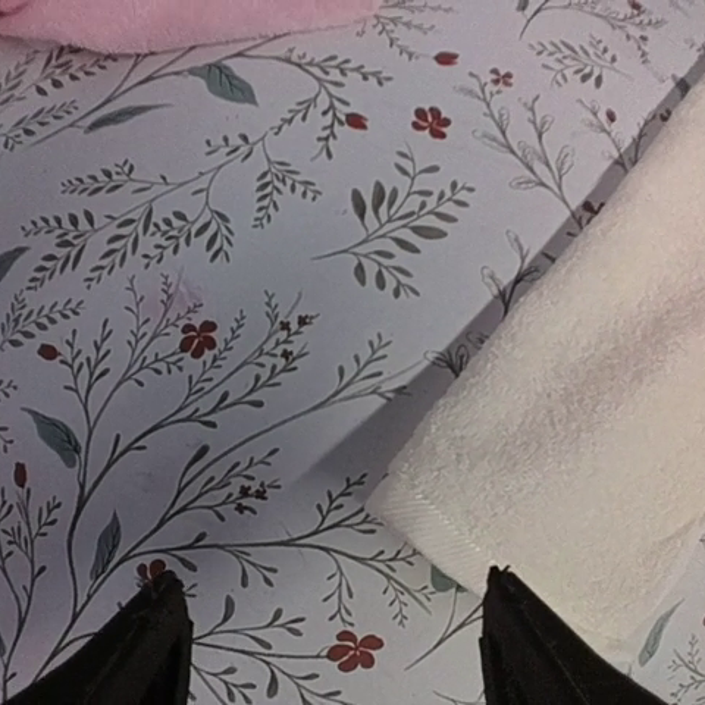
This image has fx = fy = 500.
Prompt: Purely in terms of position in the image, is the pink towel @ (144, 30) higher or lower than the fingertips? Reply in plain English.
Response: In the image, the pink towel @ (144, 30) appears higher than the fingertips.

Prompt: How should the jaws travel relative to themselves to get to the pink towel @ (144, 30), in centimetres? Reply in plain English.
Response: 8.8 cm to the left, 13.7 cm up and 16.9 cm forward, gripper frame.

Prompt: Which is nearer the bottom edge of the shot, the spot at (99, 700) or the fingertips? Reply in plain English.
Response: The spot at (99, 700) is closer to the bottom edge than the fingertips.

